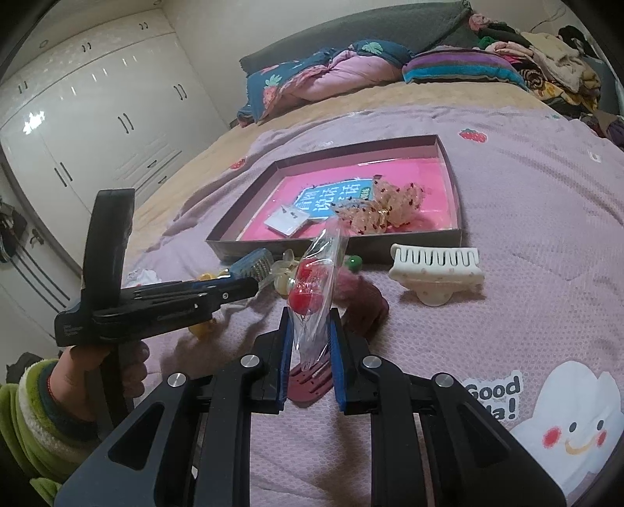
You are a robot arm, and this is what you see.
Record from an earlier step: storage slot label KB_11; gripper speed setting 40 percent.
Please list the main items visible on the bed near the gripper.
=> Open box, hair accessories, white claw clip, dark red comb, clear plastic wrapper
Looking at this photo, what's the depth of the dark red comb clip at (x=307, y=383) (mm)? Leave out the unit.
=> 158
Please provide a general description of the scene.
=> A gripper with two dark jaws reaches over a bed with a light purple cover, where an open box and several hair accessories lie. At the left, a hand in a green sleeve holds another dark gripping device. White cupboards stand in the background, and pillows and a pile of clothes are at the far end of the bed.
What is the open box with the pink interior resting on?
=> The open box is resting on the light purple bed cover.
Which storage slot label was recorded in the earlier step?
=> KB_11
